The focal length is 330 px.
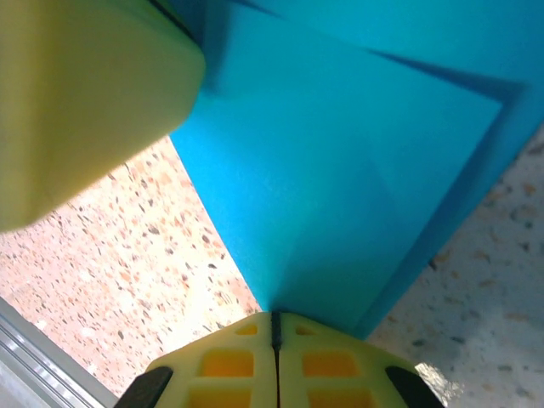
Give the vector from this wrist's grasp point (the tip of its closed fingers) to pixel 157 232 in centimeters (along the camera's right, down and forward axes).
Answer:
(-3.7, -2.7, 1.0)

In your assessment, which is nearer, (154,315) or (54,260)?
(154,315)

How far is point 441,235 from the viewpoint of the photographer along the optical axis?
0.06 m

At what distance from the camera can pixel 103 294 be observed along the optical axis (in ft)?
0.45

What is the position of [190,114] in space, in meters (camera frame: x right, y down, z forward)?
(-0.019, -0.021, 0.075)

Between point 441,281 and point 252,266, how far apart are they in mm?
45

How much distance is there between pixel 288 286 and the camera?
0.08 meters

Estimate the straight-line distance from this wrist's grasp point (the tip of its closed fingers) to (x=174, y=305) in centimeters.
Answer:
4.2

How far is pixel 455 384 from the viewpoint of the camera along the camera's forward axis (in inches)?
2.96

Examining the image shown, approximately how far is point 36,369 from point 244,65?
0.906ft

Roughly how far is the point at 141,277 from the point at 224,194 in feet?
0.19

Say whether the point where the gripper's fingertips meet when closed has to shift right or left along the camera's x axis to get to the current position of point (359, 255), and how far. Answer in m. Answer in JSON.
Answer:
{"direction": "right", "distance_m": 0.017}

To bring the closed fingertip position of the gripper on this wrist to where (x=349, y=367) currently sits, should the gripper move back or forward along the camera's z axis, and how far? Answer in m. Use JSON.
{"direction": "back", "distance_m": 0.024}

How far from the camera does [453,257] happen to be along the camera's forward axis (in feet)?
0.21

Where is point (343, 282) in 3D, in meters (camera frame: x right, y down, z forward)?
(0.016, 0.017, 0.076)

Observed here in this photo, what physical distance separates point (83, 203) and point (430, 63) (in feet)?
0.37

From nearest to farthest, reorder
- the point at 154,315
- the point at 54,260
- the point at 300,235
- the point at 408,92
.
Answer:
the point at 408,92
the point at 300,235
the point at 154,315
the point at 54,260

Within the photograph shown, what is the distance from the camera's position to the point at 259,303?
9.2 cm

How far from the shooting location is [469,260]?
6.2cm

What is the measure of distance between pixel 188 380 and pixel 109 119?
1.83 inches

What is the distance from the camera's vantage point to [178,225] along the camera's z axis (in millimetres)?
97

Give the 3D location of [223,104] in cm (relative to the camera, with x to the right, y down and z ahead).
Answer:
(-1.0, -2.2, 7.0)

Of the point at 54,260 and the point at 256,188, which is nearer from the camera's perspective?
the point at 256,188

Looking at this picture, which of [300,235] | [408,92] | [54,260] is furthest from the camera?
[54,260]

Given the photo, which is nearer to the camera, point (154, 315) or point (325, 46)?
point (325, 46)

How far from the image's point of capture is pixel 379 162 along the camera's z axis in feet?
0.20

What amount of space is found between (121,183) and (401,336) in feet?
0.29
